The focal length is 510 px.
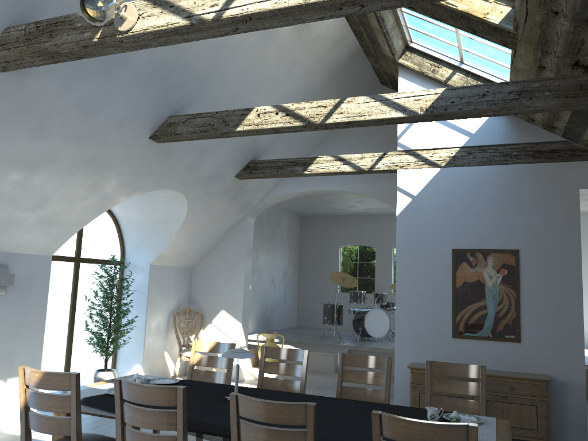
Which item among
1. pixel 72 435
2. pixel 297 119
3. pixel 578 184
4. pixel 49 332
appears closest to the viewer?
pixel 72 435

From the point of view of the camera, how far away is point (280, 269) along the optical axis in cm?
1251

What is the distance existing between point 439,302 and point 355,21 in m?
3.50

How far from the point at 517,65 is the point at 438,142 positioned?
169 centimetres

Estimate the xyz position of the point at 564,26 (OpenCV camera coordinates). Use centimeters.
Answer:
(197, -141, 371)

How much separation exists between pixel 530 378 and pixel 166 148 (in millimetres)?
4688

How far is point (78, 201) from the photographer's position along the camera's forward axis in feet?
18.4

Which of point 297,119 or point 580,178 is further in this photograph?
point 580,178

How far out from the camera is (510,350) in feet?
18.8

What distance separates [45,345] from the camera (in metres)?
6.61

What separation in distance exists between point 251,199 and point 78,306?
302 centimetres

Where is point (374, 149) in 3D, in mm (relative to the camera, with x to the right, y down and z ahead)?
(1261, -1117, 7957)

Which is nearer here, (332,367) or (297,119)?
(297,119)

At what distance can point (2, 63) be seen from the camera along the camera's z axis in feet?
12.2

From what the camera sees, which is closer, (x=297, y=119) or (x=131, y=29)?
(x=131, y=29)

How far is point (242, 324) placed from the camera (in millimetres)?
8411

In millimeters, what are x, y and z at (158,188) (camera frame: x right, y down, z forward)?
(-1695, -407, 6383)

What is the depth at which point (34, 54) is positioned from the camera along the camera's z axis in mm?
3554

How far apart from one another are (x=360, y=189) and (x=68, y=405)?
5690 mm

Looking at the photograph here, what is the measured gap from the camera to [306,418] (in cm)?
247

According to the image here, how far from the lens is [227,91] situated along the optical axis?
5.78 metres

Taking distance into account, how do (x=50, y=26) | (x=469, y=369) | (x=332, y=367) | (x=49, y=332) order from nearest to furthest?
1. (x=50, y=26)
2. (x=469, y=369)
3. (x=49, y=332)
4. (x=332, y=367)

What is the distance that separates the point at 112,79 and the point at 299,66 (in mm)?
2469
